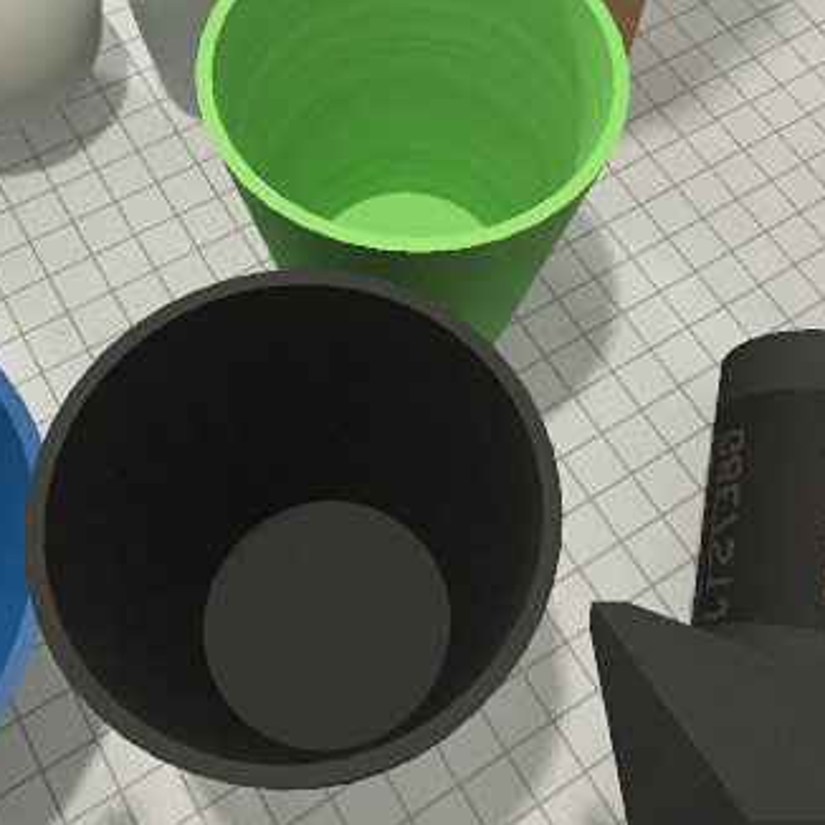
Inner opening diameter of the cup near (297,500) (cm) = 7.7
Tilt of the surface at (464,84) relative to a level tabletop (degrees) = 81
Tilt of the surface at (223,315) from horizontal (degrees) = 88
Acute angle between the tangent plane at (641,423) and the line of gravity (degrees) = 90
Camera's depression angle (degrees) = 68
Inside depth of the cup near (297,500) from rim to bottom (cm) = 9.4
